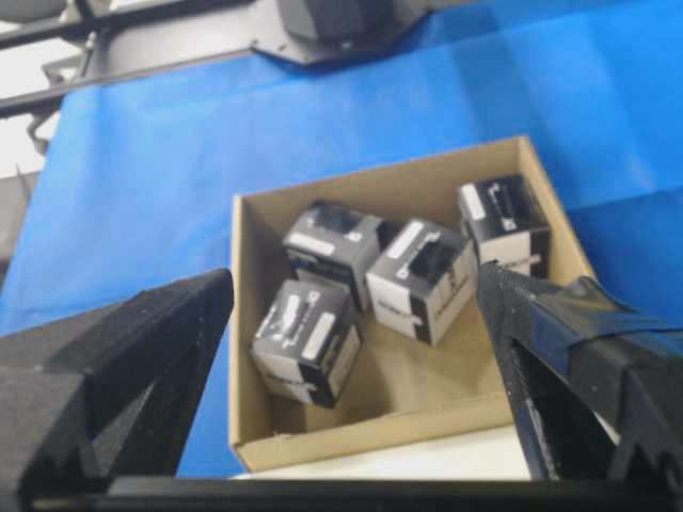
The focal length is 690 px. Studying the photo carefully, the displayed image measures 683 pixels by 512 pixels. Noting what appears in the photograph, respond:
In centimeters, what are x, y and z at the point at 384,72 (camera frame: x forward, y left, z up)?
(70.6, -4.8, 19.7)

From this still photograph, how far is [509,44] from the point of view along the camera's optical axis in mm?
697

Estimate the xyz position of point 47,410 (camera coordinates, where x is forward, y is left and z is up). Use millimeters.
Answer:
(82, 34, -17)

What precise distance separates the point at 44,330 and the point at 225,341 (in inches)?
15.96

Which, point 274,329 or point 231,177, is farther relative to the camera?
point 231,177

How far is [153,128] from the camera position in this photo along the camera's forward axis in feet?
2.339

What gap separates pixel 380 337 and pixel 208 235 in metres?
0.189

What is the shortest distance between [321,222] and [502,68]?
293mm

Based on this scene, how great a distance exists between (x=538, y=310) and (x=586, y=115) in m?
0.534

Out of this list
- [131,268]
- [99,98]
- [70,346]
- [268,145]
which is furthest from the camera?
[99,98]

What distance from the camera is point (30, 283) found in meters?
0.587

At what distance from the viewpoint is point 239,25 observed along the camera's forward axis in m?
0.845

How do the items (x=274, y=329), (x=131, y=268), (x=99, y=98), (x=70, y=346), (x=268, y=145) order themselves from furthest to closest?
(x=99, y=98) > (x=268, y=145) > (x=131, y=268) > (x=274, y=329) > (x=70, y=346)

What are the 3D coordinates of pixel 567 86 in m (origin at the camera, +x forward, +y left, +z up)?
(0.636, -0.211, 0.164)

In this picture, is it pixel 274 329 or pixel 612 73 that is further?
pixel 612 73

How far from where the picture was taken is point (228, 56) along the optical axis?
0.784 metres

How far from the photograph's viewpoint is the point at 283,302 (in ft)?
1.470

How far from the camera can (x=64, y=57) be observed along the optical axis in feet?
3.035

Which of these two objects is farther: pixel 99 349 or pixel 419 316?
pixel 419 316

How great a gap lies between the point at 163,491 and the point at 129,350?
36mm

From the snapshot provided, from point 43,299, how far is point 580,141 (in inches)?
18.37

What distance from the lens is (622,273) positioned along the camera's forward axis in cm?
48.5

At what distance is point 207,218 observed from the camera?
23.78 inches
